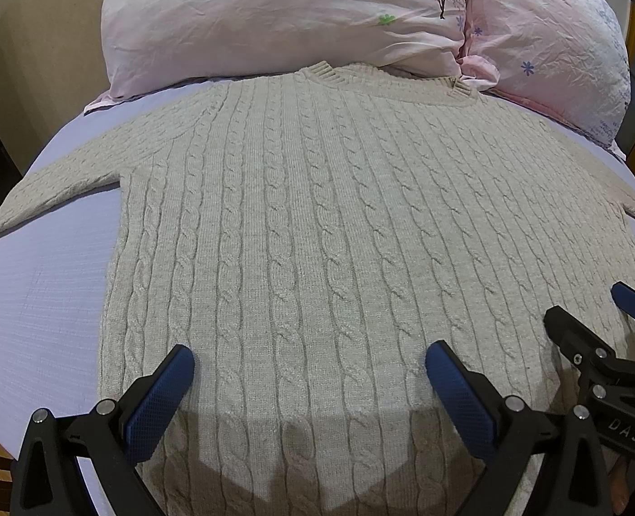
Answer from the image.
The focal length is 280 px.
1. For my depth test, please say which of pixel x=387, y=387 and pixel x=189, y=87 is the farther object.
Seen from the camera, of pixel x=387, y=387 and pixel x=189, y=87 the further one is pixel x=189, y=87.
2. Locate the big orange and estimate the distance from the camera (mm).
I don't see the big orange anywhere in the frame.
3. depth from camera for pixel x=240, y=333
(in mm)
The estimated depth of pixel x=240, y=333 from the camera is 113 millimetres.
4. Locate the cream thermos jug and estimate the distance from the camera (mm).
I don't see any cream thermos jug in this image.
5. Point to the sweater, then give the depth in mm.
x=334, y=245, 137 millimetres
